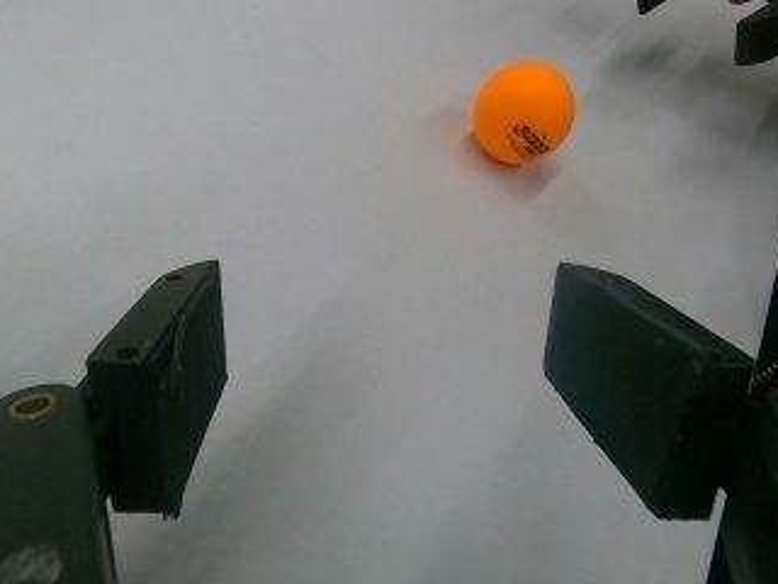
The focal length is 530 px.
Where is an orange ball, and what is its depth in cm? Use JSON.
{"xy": [523, 113], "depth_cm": 20.3}
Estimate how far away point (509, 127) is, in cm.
20.7
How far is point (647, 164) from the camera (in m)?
0.258
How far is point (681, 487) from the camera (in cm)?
7.3
